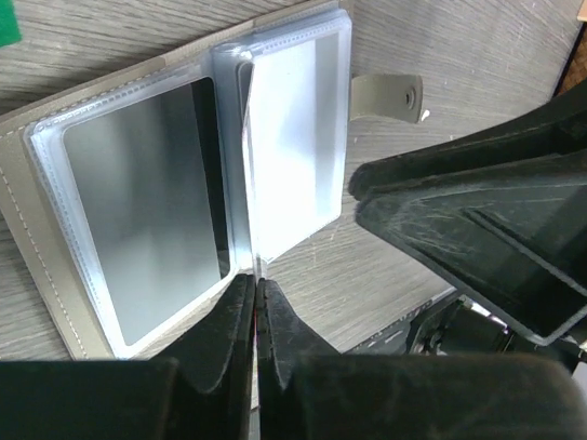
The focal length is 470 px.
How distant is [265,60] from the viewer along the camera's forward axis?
6.23 inches

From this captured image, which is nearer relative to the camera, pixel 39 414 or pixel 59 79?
pixel 39 414

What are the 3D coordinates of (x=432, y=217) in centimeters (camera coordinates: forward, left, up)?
(16.1, -4.7, 0.1)

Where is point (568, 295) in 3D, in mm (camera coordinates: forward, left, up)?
(163, -92, -26)

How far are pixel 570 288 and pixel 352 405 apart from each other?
15.9cm

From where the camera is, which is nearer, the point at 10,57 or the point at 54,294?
the point at 10,57

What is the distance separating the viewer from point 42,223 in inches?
4.97

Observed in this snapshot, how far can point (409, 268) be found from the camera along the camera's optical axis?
0.417 meters

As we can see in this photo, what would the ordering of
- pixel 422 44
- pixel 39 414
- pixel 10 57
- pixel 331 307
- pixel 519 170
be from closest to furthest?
pixel 39 414 → pixel 10 57 → pixel 519 170 → pixel 422 44 → pixel 331 307

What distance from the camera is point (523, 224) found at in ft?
0.527

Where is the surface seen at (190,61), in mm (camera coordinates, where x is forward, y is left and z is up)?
(143, 32, 49)

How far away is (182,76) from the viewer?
0.460 feet

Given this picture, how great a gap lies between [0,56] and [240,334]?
3.48 inches

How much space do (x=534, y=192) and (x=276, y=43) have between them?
9.8 cm

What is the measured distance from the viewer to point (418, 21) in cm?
25.9

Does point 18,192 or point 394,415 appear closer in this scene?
point 394,415

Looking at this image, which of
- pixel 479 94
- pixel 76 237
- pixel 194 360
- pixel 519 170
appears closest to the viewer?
pixel 194 360

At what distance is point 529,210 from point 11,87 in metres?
0.158

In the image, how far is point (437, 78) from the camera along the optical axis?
30.6 cm

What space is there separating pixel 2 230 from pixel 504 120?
0.447 metres

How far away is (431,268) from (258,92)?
3.40 inches

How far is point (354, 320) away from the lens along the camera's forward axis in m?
0.364

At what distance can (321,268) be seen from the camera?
28.7 centimetres
